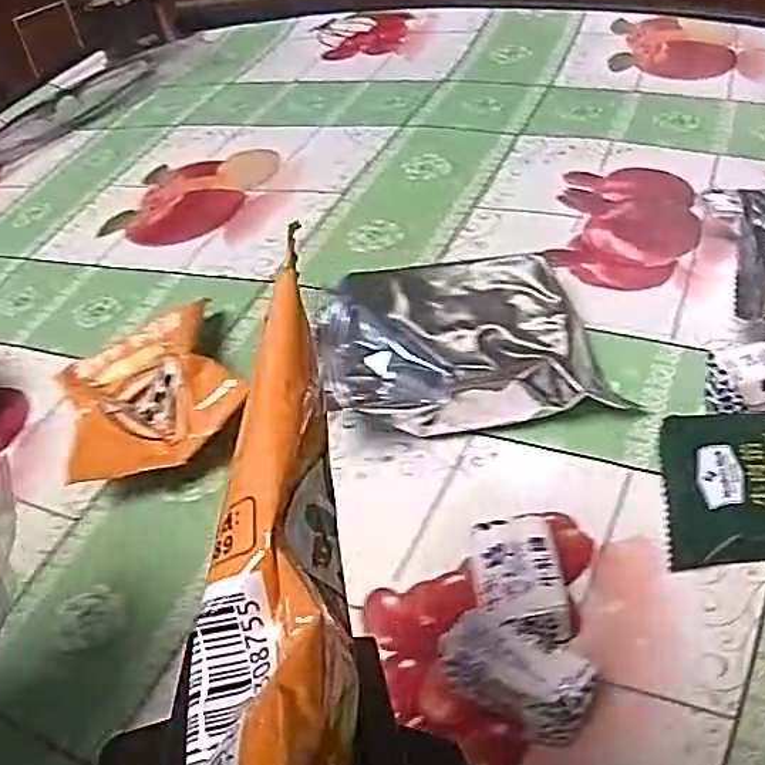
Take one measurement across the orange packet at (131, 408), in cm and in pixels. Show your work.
Physical size ≈ 5.2 cm
Edge pixels: (72, 438), (219, 365)
Apparent size = √((219 − 72)² + (438 − 365)²) = 164 px
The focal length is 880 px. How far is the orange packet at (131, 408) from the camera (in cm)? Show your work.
Distance = focal length × physical size ÷ apparent size = 880 × 5.2 ÷ 164 = 27.9 cm
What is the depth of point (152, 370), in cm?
29.3
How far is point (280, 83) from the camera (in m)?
0.49
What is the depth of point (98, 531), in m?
0.27
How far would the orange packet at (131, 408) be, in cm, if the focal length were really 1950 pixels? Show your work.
Distance = focal length × physical size ÷ apparent size = 1950 × 5.2 ÷ 164 = 61.8 cm
